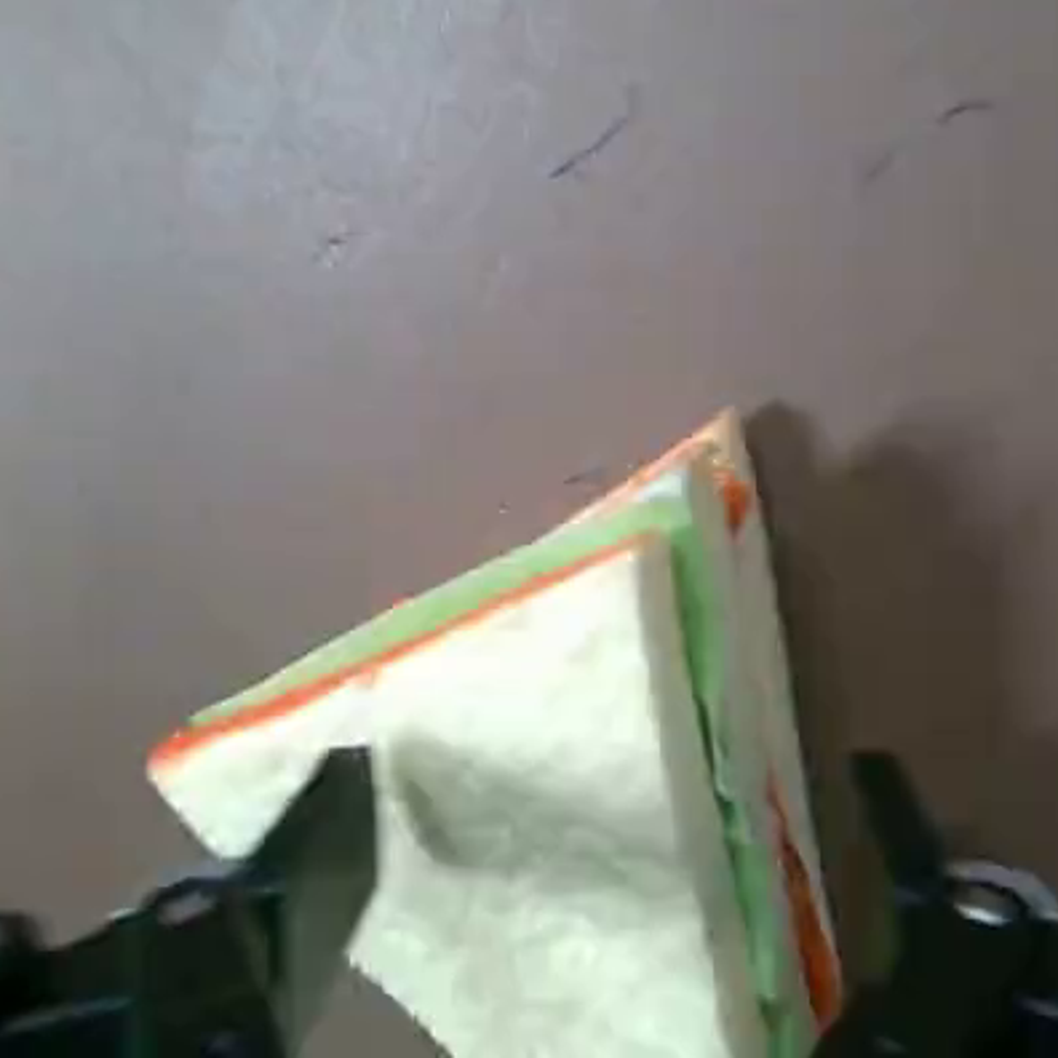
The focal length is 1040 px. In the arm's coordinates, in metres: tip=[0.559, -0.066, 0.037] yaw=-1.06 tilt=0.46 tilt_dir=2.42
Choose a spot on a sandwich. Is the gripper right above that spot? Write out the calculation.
Sandwich: at (535, 818)
Going straight down, the gripper lands at: (617, 783)
Offset right in the picture ≈ -0.003 m
Offset up in the picture ≈ 0.005 m (as if seen from straight overhead; perspective puts the point's pixel below the landing spot)
Picture right, in the arm's axes = (cos(yaw), sin(yaw)) = (cos(-1.06), sin(-1.06)) = (0.489, -0.872)
Picture up, in the arm's axes = (-sin(yaw), cos(yaw)) = (0.872, 0.489)
Move = offset right · picture right + offset up · picture up = -0.003 · (0.489, -0.872) + 0.005 · (0.872, 0.489) = (0.003, 0.005) m
Goal = tip + move = (0.559, -0.066) + (0.003, 0.005) = (0.562, -0.061) m
Length of the move = √(0.003² + 0.005²) = 0.006 m
Lined up (within 0.02 m)? 0.006 < 0.02, so yes
